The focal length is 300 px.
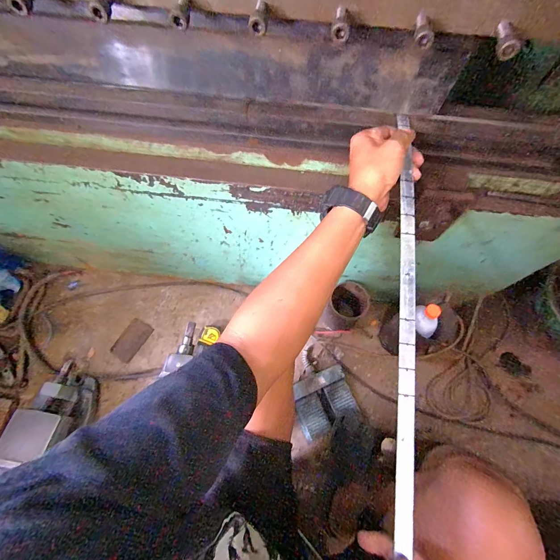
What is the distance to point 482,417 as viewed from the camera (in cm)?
82.2

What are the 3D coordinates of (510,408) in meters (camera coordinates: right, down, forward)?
(0.638, 0.355, 0.836)

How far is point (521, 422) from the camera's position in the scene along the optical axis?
82.6cm

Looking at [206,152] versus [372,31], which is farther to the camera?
[206,152]

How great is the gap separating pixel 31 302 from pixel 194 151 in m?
0.781

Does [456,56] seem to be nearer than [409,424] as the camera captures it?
No

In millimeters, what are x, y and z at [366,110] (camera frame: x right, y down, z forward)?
(121, -236, 422)

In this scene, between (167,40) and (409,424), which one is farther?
(167,40)

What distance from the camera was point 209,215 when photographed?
0.601m

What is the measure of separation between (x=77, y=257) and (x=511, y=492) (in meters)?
1.089

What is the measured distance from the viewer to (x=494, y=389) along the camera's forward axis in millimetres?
856

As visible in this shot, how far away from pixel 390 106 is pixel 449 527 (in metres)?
0.509

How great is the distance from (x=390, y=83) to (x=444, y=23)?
0.080 m

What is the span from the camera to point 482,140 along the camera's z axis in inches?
17.17

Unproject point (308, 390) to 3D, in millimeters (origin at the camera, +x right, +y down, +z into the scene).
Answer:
(79, 305, 833)

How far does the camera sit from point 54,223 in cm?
71.1

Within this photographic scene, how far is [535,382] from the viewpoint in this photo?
87.4 cm

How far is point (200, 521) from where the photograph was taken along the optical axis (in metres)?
0.257

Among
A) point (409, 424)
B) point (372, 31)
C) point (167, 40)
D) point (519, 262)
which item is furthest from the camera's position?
point (519, 262)

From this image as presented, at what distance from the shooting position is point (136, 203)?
23.10 inches

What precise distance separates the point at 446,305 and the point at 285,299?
25.16 inches

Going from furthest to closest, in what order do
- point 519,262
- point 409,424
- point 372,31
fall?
point 519,262 > point 372,31 > point 409,424

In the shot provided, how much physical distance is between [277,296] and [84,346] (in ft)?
2.706
